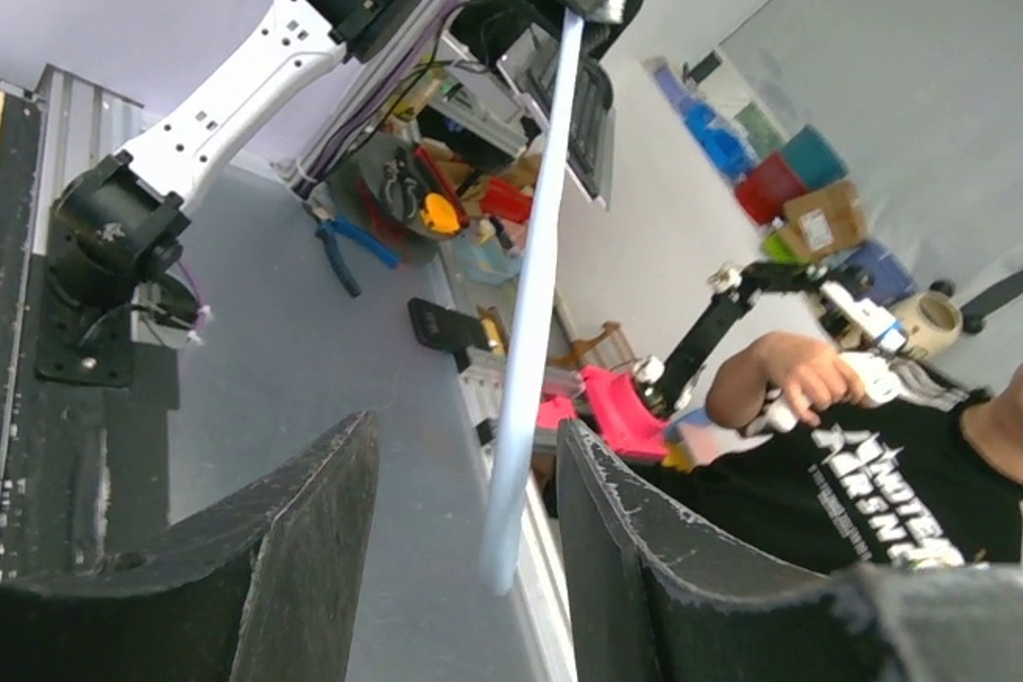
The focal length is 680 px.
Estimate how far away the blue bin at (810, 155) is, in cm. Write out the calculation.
Real size ≈ 22.7 cm
Opposite edges: (795, 136), (831, 183)
Size in pixels = √((831 - 795)² + (183 - 136)²) = 59 px
Distance from the camera = focal length × real size / size in pixels = 680 × 22.7 / 59 = 261.6 cm
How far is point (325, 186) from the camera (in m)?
0.931
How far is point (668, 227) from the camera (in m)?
2.806
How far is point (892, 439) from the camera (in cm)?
91.6
